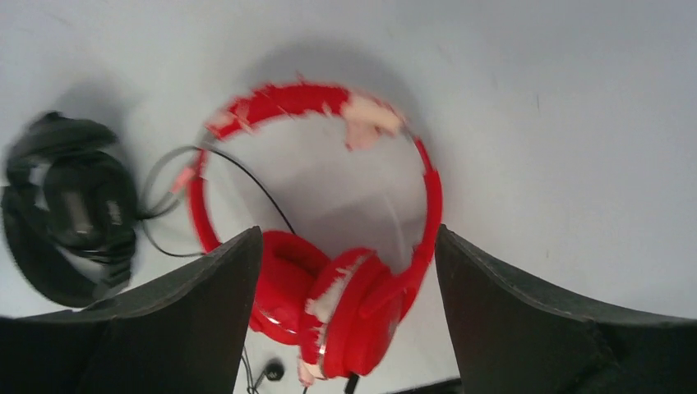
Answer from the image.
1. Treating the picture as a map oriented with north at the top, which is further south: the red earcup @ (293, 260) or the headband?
the red earcup
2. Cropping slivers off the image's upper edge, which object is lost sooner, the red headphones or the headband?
the headband
